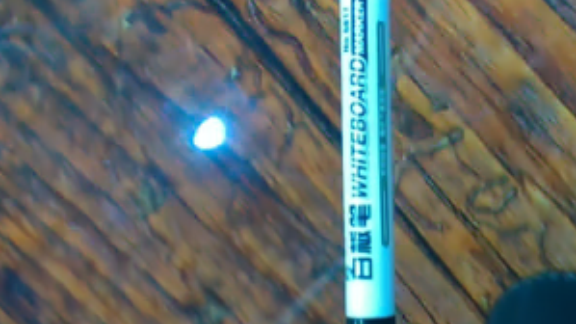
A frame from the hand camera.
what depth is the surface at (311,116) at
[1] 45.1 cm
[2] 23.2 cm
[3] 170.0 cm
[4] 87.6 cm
[1]
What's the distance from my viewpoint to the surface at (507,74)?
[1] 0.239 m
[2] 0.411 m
[2]
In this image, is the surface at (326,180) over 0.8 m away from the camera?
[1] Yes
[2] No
[2]
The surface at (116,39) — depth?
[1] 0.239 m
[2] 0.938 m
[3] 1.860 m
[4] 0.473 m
[4]
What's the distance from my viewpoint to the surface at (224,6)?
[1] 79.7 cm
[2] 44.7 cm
[2]
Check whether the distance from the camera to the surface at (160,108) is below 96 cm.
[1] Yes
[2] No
[1]
